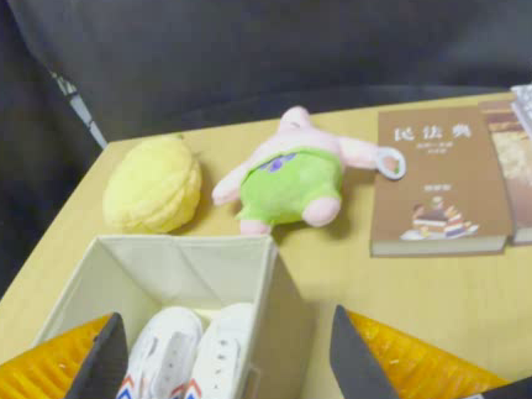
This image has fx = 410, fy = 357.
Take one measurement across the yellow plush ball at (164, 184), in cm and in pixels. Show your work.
Physical size ≈ 15.0 cm
Edge pixels: (106, 184), (203, 184)
Size in the image = 203 - 106 = 97 px
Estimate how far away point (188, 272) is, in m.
0.39
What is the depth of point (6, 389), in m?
0.08
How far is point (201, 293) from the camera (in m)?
0.41
